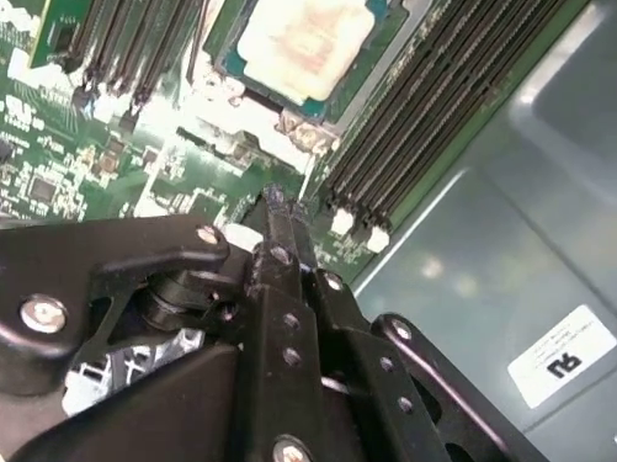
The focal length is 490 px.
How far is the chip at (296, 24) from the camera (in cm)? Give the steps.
Real size ~ 4.3 cm
Edge pixels: (257, 1), (354, 58)
Apparent size = sqrt((354 - 257)**2 + (58 - 1)**2) = 113 px
Depth = focal length * real size / apparent size = 490 * 4.3 / 113 = 18.6 cm
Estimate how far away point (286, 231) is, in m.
0.14
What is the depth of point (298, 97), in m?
0.20
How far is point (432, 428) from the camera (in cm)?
8.3
